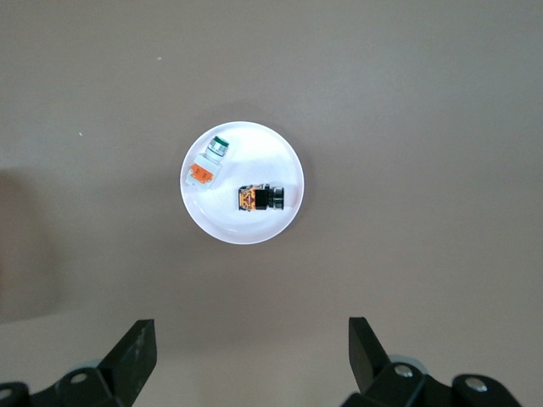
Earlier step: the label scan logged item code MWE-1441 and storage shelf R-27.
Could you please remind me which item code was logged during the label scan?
The item code logged during the label scan was MWE-1441.
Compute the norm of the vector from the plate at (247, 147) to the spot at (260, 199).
8.2 centimetres.
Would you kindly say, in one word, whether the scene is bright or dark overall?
Bright
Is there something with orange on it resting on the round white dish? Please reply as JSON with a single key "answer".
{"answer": "yes"}
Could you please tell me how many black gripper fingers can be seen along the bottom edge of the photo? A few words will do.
Two gripper fingers
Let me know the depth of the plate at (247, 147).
49.4 centimetres.
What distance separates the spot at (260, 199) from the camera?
48.4 centimetres.
